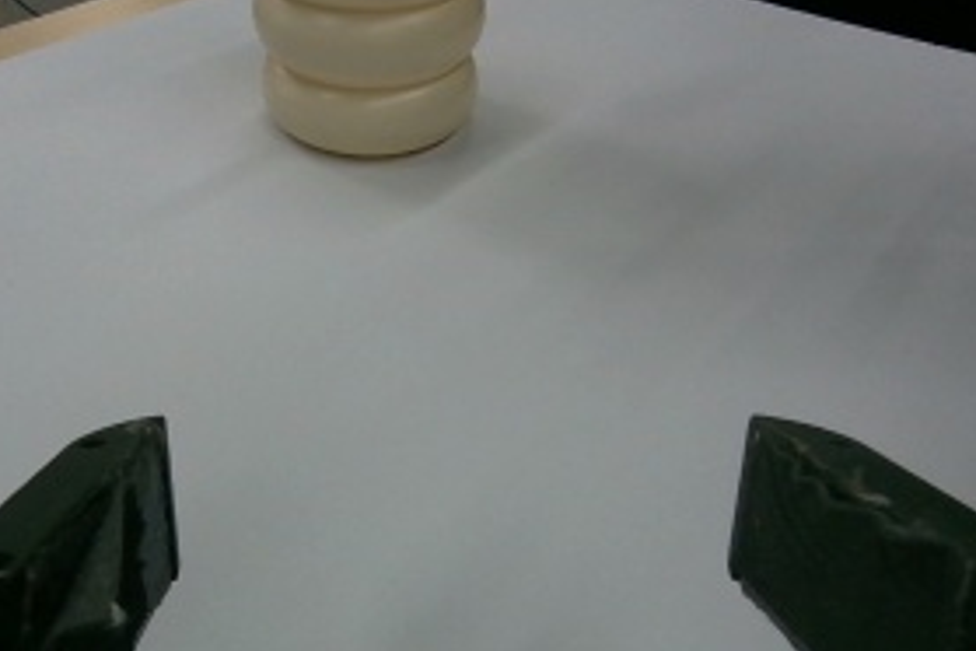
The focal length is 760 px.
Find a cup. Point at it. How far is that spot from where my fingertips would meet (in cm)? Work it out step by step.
Where the fingertips would meet: pixel (460, 456), depth ≈ 11.4 cm
Cup: pixel (369, 64), depth ≈ 31.0 cm
Forward = object depth - fingertip depth = 31.0 - 11.4 = 19.6 cm
Right of the fingertips ≈ -2.1 cm
Down from the fingertips ≈ -14.7 cm
Distance = √(forward² + right² + down²) = √(19.6² + (-2.1)² + (-14.7)²) = 24.6 cm
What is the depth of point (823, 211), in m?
0.336
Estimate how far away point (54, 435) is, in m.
0.235
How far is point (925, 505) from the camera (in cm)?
7.5
